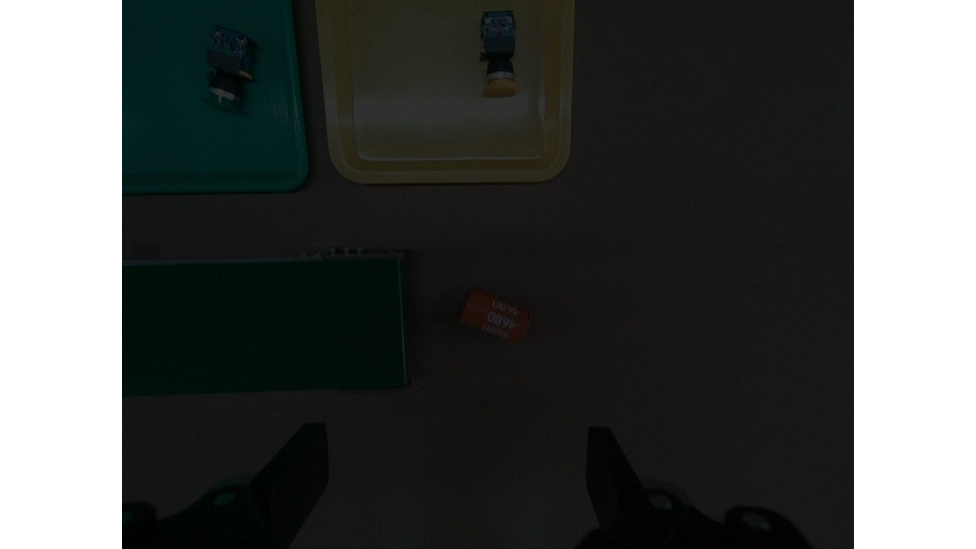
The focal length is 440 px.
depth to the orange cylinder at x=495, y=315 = 521 millimeters.
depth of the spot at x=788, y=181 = 546 millimeters.
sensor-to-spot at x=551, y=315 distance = 569 millimeters.
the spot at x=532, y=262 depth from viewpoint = 551 millimeters.
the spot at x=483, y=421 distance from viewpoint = 600 millimeters.
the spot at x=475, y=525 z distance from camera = 641 millimeters.
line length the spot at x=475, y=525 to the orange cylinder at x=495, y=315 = 341 millimeters.
